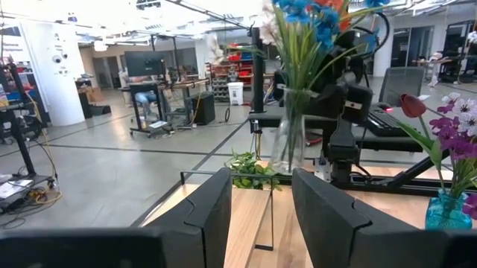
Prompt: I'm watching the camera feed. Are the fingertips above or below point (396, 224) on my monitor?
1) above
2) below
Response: 1)

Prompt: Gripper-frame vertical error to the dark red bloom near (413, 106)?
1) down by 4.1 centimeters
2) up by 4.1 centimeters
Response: 1)

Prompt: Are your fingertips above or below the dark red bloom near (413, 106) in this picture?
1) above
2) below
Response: 2)

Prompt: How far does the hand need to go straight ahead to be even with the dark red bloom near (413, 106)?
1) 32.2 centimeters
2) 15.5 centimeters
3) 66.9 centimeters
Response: 1)

